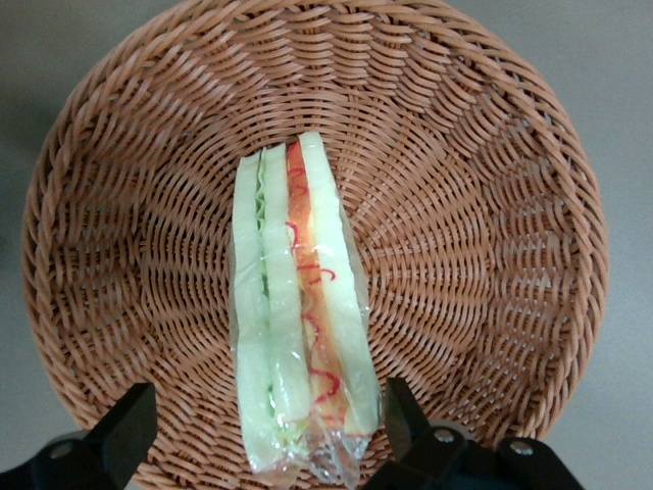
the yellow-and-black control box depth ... No yellow-and-black control box in view.
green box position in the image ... Not visible.
range to the triangular wrapped sandwich ... 15 cm.
pixel [343, 467] ↔ pixel [573, 448] distance ... 23 cm.
